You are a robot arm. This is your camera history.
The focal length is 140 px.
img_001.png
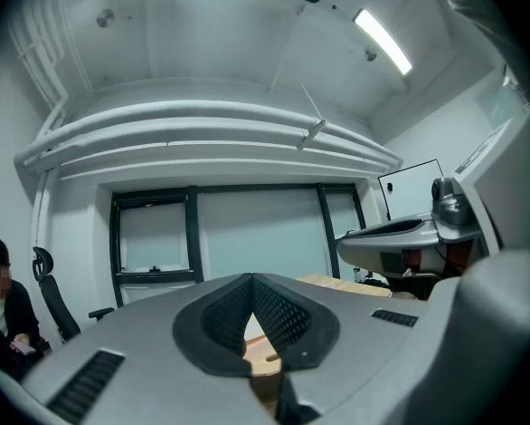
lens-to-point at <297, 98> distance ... 172 centimeters.
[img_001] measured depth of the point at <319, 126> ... 97 centimeters.
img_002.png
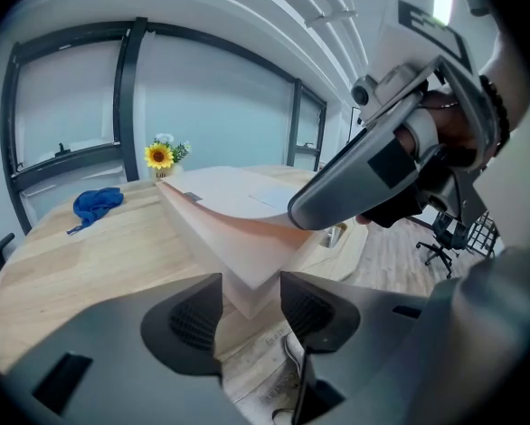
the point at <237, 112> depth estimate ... 100 centimeters.
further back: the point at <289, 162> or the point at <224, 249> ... The point at <289, 162>.
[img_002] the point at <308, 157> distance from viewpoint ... 207 centimeters.
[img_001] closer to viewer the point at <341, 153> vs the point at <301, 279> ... The point at <301, 279>.
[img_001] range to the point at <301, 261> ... 161 centimeters.
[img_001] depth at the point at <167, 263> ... 112 centimeters.
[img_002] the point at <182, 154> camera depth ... 41 centimeters.
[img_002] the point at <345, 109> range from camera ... 186 centimeters.
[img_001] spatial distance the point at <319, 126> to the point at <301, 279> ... 132 centimeters.
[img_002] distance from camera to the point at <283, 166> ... 103 centimeters.
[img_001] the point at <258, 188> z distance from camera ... 160 centimeters.
